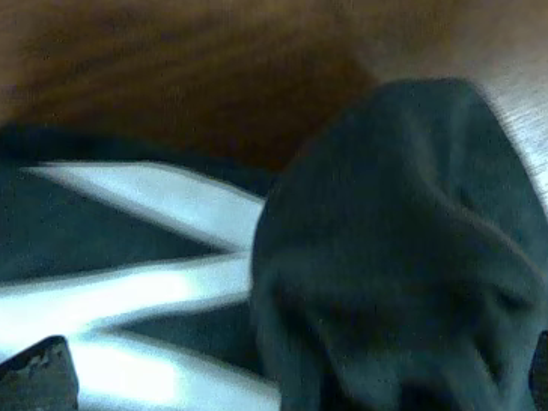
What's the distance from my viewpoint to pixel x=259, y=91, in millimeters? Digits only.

166

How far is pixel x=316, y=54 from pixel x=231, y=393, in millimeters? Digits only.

127

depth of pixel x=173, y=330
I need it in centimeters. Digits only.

17.9

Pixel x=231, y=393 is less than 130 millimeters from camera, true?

No

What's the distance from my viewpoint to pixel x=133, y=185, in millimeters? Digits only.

162

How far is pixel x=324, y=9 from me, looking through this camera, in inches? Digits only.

6.5

